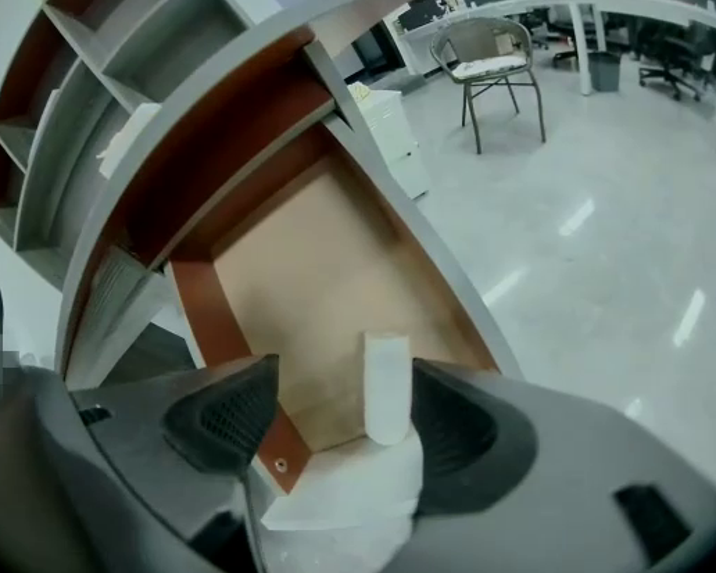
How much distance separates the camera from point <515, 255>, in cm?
~66.1 centimeters.
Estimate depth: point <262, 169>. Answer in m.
~0.138 meters.
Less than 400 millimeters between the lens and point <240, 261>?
Yes.
